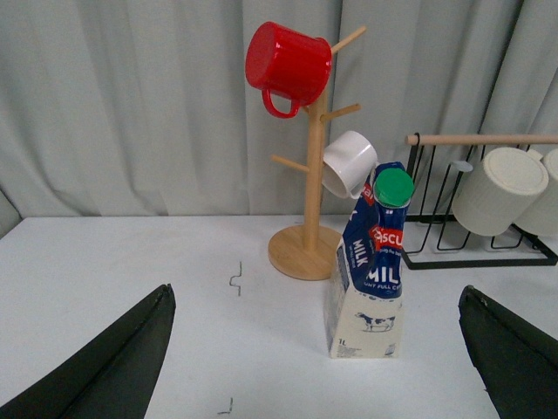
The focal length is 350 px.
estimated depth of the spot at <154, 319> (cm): 8.5
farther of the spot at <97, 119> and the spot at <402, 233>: spot at <97, 119>
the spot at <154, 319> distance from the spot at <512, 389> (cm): 8.6
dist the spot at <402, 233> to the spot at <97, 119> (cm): 43.2
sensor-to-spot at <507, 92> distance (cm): 48.8
